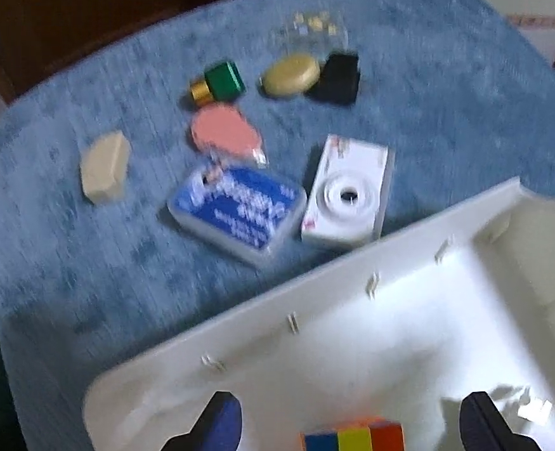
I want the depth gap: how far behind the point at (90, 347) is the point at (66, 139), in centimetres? about 9.3 centimeters
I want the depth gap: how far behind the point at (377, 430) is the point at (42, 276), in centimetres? about 11.7 centimeters
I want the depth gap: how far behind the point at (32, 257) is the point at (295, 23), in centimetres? about 6.0 centimeters
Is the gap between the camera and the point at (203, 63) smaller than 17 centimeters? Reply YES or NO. NO
